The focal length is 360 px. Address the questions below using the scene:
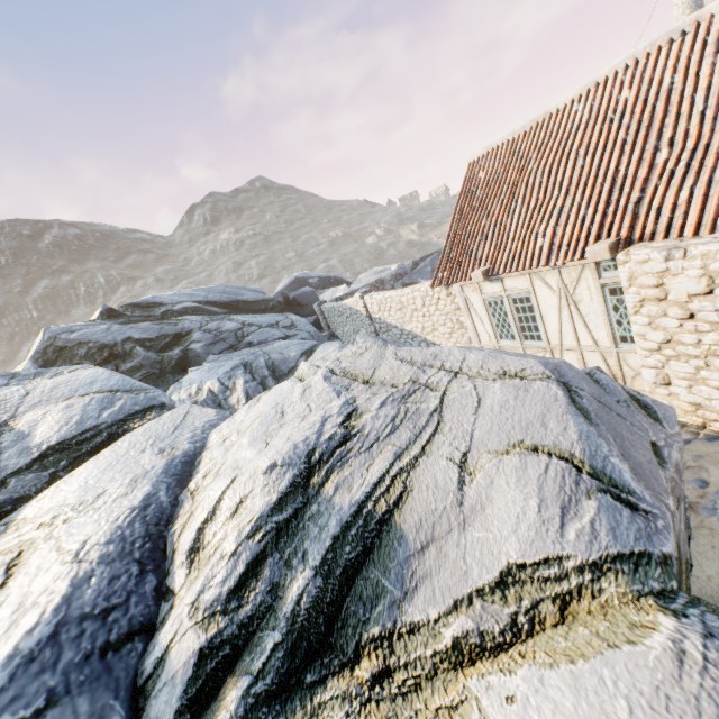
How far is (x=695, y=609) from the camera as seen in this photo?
181 cm

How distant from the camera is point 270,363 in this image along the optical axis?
12562mm

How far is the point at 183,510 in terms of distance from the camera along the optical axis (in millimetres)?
4258

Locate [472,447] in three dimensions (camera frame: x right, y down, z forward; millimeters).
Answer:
(1019, 796, 3244)

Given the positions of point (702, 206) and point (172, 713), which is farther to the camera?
point (702, 206)

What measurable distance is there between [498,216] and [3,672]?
1089 centimetres

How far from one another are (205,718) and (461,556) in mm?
2103

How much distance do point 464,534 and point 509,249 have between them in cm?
745

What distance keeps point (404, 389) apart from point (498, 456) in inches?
54.2

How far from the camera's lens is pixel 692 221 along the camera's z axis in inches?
206

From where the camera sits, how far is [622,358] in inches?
277

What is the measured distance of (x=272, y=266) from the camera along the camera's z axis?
230 feet

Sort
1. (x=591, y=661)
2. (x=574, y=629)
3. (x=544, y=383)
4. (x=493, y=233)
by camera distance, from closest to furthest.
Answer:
(x=591, y=661) < (x=574, y=629) < (x=544, y=383) < (x=493, y=233)

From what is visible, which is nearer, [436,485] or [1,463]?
[436,485]

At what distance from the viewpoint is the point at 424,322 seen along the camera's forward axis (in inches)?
511

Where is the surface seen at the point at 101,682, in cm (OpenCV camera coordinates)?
(-196, 246, 273)

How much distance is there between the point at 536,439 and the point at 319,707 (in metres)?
2.44

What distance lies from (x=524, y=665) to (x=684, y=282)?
5.56m

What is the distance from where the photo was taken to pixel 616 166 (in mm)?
6656

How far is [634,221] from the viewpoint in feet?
19.9

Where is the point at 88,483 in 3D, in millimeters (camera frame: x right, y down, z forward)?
(-4036, 1847, 5348)

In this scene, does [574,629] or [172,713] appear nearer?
[574,629]

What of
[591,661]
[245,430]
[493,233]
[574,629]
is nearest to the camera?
[591,661]
